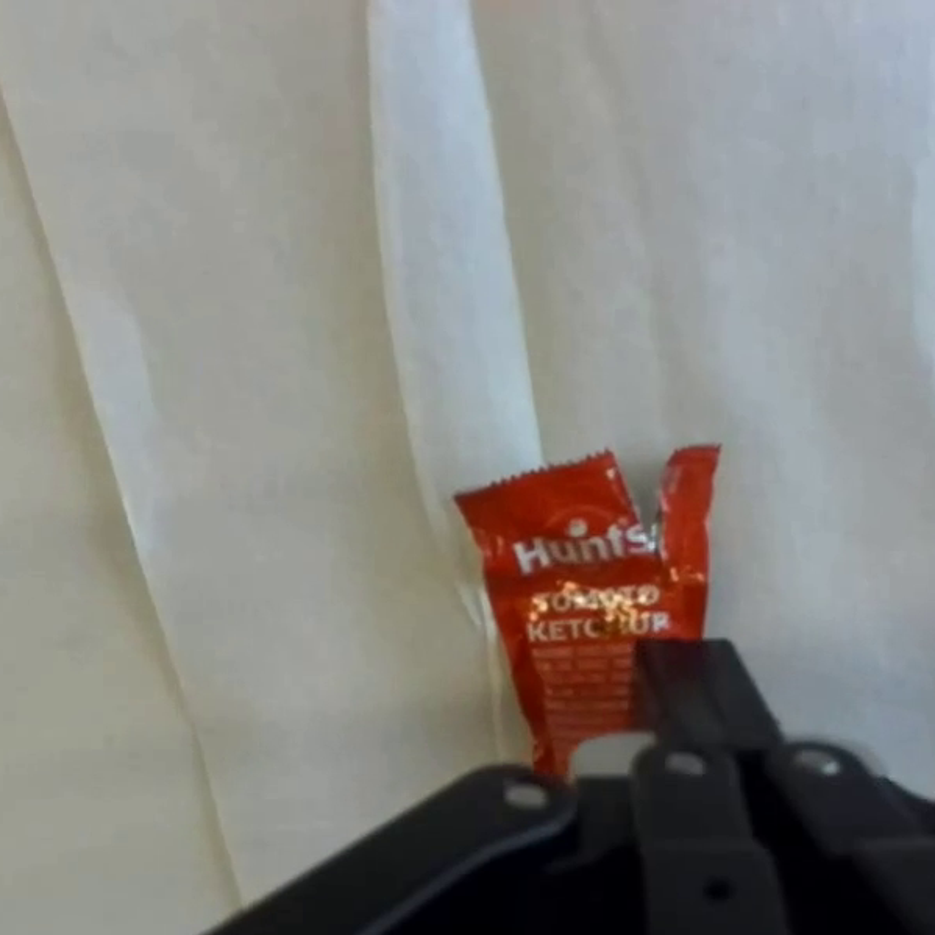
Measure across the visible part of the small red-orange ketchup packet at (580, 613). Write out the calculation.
Real size ~ 3.8 cm
Edges: (501, 637), (706, 576)
Size in pixels = sqrt((706 - 501)**2 + (637 - 576)**2) = 214 px
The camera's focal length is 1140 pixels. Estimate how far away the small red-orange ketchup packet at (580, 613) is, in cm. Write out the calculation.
Depth = focal length * real size / size in pixels = 1140 * 3.8 / 214 = 20.2 cm
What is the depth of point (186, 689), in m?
0.213
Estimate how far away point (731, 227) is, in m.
0.180
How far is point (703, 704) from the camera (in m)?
0.144
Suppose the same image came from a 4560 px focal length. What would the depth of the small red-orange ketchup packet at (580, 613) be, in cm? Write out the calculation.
Depth = focal length * real size / size in pixels = 4560 * 3.8 / 214 = 81.0 cm
